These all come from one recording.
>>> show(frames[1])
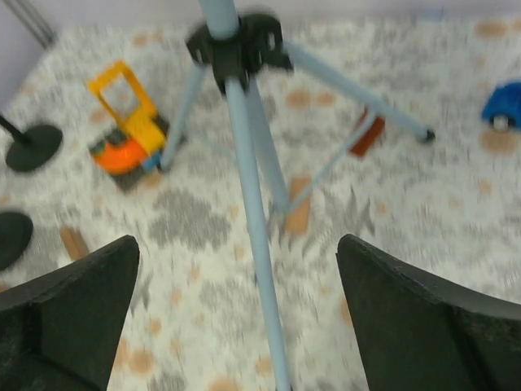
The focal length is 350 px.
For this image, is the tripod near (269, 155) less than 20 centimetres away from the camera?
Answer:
Nope
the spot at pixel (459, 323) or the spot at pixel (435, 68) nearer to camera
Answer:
The spot at pixel (459, 323)
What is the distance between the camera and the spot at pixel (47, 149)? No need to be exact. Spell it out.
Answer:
Fifty-nine centimetres
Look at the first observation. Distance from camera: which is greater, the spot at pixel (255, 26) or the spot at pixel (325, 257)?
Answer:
The spot at pixel (325, 257)
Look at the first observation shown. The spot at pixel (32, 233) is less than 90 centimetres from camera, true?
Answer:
Yep
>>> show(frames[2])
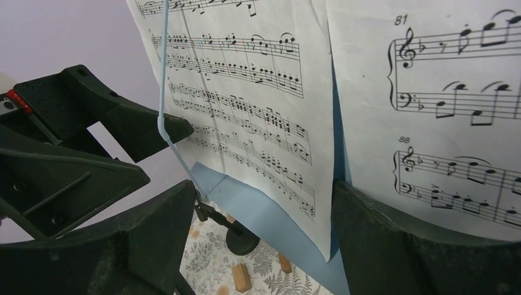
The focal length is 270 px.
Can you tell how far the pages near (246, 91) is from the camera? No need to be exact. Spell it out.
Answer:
Sixteen centimetres
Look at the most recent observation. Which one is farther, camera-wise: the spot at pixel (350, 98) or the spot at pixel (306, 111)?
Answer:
The spot at pixel (306, 111)
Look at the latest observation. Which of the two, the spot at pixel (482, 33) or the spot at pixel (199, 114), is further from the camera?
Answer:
The spot at pixel (199, 114)
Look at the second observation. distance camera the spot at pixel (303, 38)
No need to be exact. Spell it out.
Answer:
Eleven centimetres
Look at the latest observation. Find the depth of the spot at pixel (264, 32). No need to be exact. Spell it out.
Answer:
Twelve centimetres
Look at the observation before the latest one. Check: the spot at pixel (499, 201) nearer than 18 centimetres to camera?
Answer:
Nope
